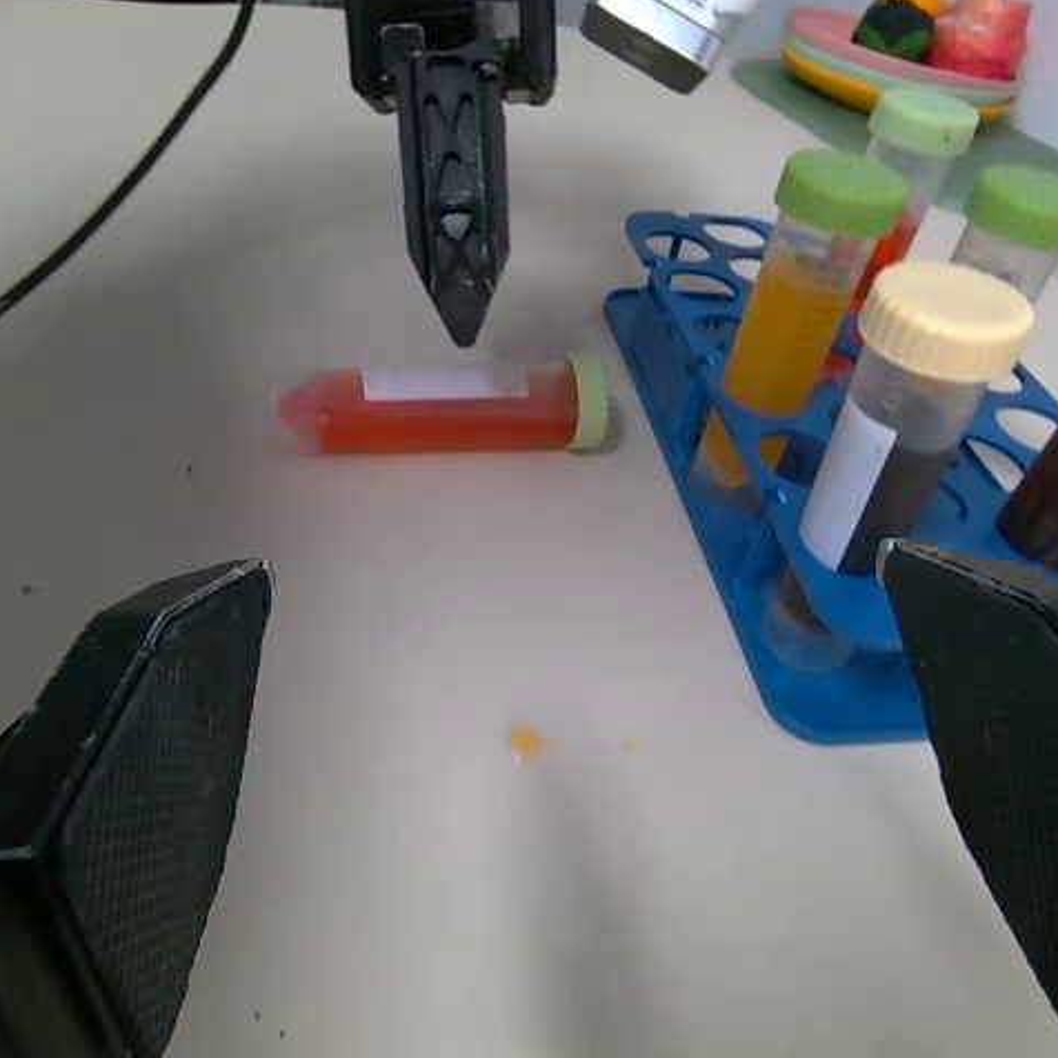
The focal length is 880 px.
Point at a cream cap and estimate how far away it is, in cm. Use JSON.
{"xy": [939, 318], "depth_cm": 17.9}
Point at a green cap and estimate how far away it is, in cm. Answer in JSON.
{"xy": [1032, 207], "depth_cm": 24.3}
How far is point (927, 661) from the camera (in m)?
0.091
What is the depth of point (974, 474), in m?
0.287
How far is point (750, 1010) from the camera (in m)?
0.186
